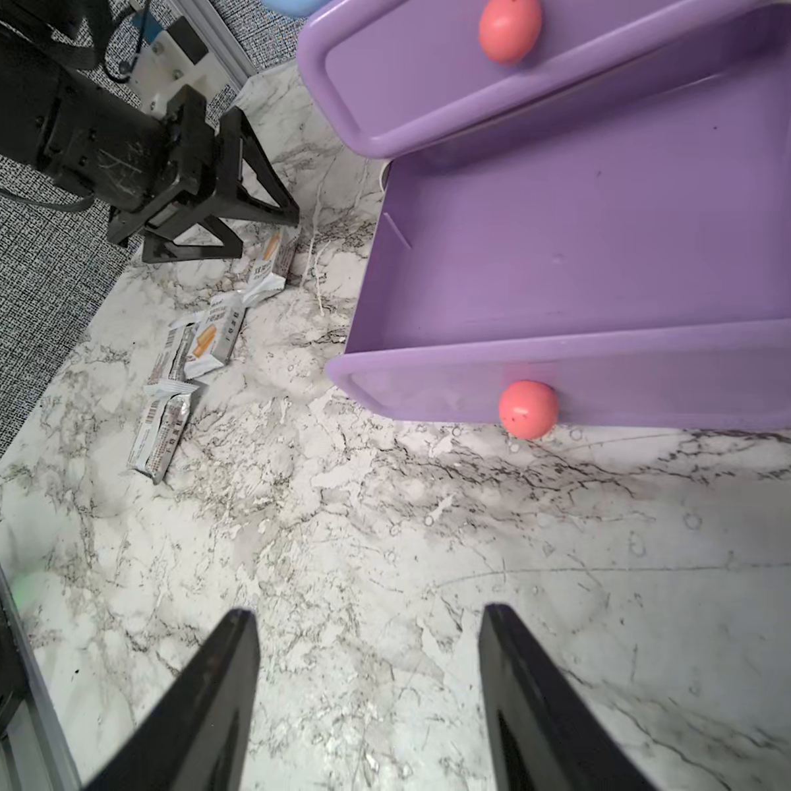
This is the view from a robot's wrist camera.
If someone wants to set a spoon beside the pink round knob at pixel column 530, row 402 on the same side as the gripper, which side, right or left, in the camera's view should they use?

left

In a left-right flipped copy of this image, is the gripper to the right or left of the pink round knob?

right

